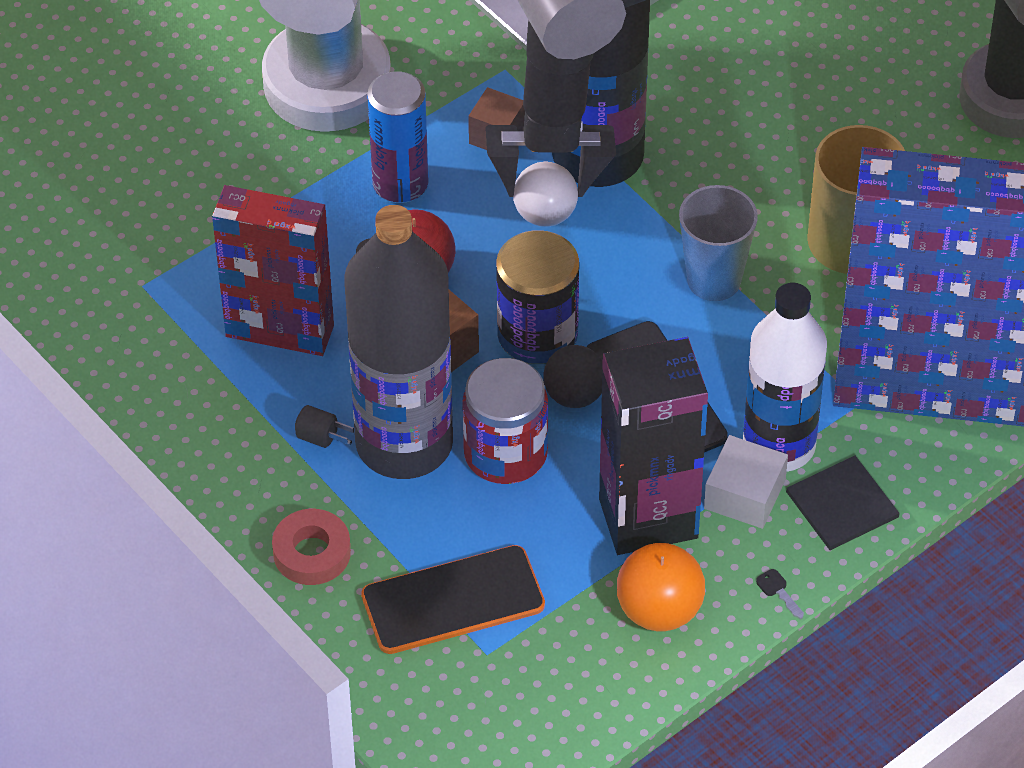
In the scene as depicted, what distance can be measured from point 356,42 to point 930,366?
2.111 ft

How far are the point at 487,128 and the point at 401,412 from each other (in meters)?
0.289

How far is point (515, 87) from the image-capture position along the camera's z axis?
3450mm

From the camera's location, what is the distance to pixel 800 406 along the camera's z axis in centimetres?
310.0

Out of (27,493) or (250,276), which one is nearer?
(27,493)

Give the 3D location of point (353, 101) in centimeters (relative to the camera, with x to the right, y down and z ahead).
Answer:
(-15.1, -26.9, 339.4)

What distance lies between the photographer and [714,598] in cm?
309.6

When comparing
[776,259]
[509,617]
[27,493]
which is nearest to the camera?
[27,493]

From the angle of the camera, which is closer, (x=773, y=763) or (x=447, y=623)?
(x=447, y=623)

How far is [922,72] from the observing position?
346.0 cm

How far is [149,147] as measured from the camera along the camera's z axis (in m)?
3.407

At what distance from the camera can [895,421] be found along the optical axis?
126.33 inches

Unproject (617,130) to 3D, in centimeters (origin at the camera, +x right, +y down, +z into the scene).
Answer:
(9.8, -23.6, 331.4)

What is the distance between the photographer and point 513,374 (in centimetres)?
311.9

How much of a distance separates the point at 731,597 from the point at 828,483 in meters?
0.147

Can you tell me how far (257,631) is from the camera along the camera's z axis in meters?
2.595

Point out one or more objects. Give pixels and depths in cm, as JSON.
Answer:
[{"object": "box", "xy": [652, 444], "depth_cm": 300.0}, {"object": "can", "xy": [398, 136], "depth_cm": 328.1}]

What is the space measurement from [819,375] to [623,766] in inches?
14.92
